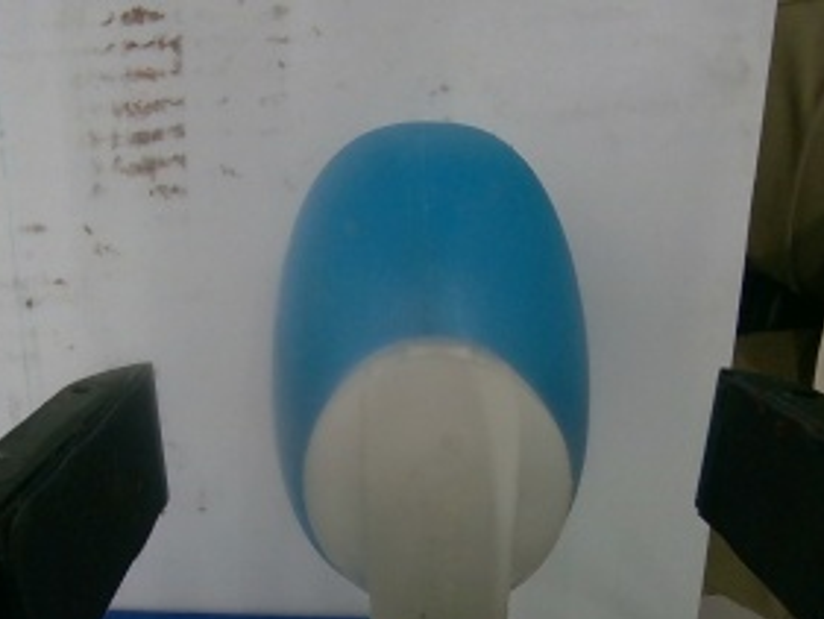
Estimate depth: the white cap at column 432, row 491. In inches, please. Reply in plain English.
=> The white cap at column 432, row 491 appears at a camera distance of 2.7 in.
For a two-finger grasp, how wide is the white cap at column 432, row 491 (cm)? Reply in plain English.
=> The real width of the white cap at column 432, row 491 is roughly 3.1 cm.
